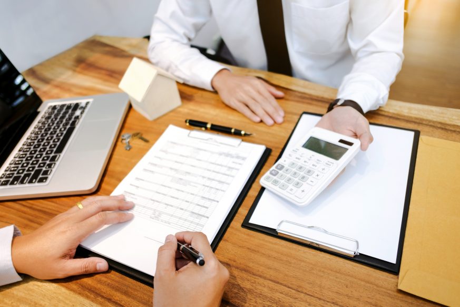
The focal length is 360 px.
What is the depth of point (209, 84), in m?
0.758
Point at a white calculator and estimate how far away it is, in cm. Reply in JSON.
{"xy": [311, 165], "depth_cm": 51.5}
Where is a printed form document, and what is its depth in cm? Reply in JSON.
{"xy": [177, 193], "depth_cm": 55.0}
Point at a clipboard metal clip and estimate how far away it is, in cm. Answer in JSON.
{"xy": [318, 238], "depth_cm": 45.6}
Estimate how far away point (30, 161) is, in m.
0.642
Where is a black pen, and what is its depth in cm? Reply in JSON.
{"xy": [216, 127], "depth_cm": 63.8}
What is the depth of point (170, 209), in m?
0.530
